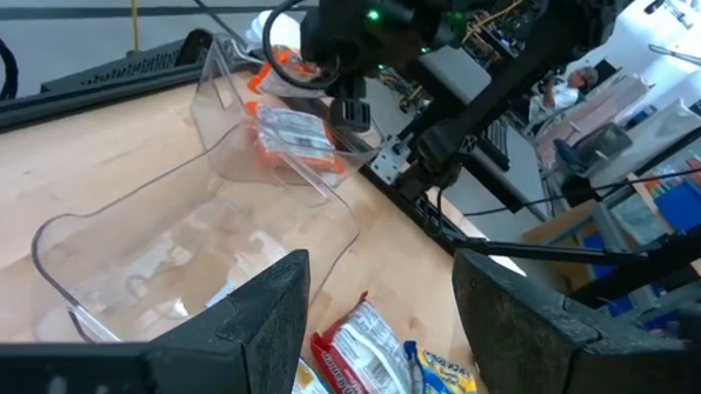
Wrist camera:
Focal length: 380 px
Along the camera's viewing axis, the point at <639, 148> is 4.43m out.
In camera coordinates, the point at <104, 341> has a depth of 0.21m.
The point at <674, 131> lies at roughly 4.20m from the camera.
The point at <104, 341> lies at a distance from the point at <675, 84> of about 5.70m.
